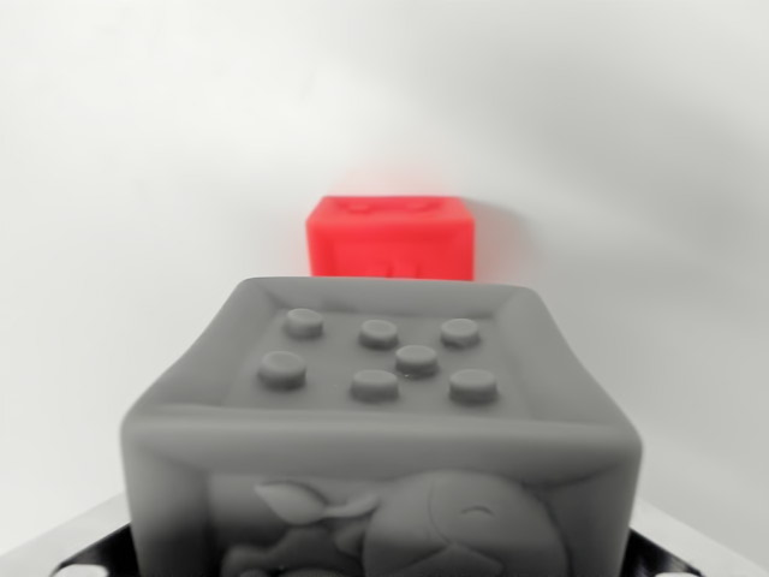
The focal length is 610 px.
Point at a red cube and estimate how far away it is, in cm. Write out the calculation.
Pixel: (404, 237)
Edge pixels: (308, 238), (472, 238)
Size in pixels = 472 − 308 = 164 px
True size ≈ 5.3 cm
Distance = focal length × true size / size in pixels = 610 × 5.3 / 164 = 19.7 cm
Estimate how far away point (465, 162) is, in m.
0.240
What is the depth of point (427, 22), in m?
0.226
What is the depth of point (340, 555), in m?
0.074
